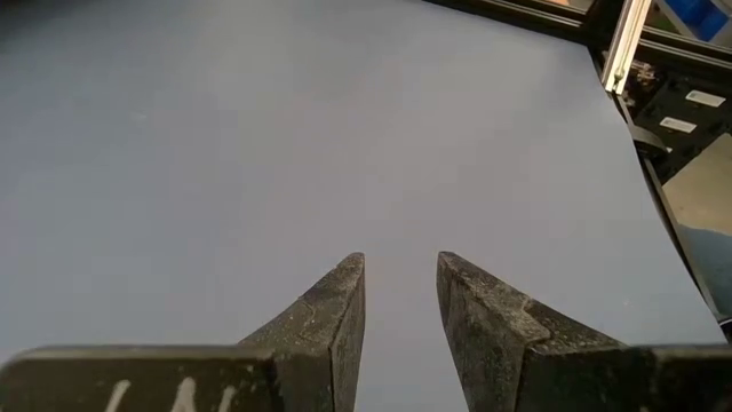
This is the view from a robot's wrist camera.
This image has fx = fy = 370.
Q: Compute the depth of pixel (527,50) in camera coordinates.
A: Pixel (527,50) sits about 0.442 m away.
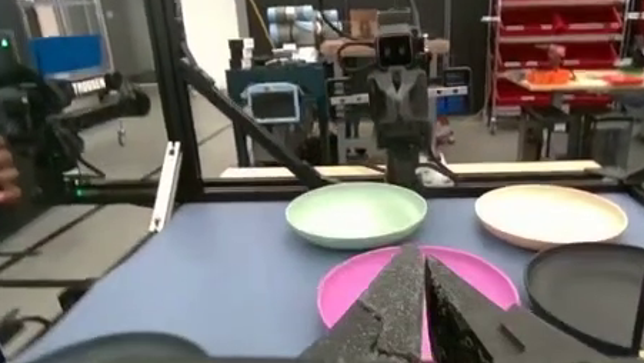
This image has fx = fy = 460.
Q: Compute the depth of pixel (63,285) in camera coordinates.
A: Pixel (63,285) sits about 2.093 m away.
